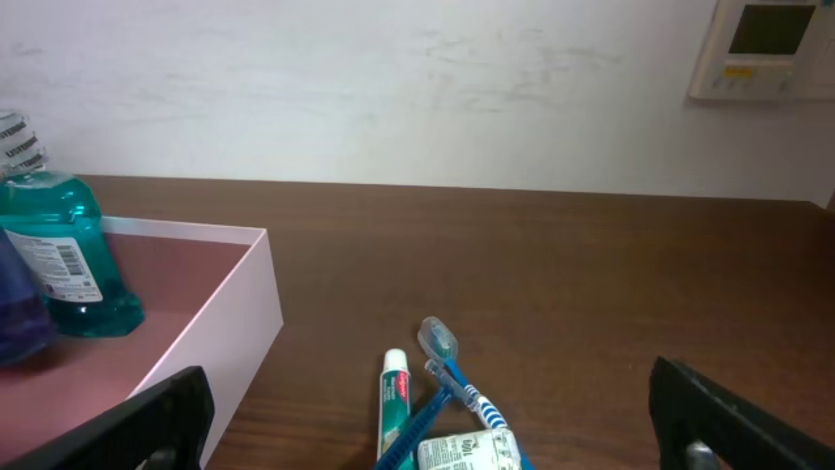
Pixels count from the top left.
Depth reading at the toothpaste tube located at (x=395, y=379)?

Its depth is about 28.0 centimeters.

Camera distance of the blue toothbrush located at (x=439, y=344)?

The camera is 31.7 centimeters from the blue toothbrush located at (x=439, y=344).

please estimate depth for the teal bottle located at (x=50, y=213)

The teal bottle located at (x=50, y=213) sits about 27.7 centimeters away.

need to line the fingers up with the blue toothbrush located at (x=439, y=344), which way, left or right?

Right, I think.

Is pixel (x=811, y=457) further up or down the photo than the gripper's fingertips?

In the photo, pixel (x=811, y=457) appears further down.

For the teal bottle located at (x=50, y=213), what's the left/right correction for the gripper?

From here, 24.1 centimeters left.

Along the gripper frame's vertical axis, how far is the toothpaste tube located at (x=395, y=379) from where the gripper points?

The gripper's vertical error to the toothpaste tube located at (x=395, y=379), expressed in its own frame, is 13.3 centimeters down.

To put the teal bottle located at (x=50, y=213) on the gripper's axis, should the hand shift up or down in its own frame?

To aim directly at the teal bottle located at (x=50, y=213), the end effector must shift, in its own frame, down.

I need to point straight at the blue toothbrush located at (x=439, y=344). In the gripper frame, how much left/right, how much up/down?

The alignment correction needed for the blue toothbrush located at (x=439, y=344) in the gripper's frame is 1.8 centimeters right and 13.6 centimeters down.

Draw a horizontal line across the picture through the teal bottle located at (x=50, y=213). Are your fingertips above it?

No.

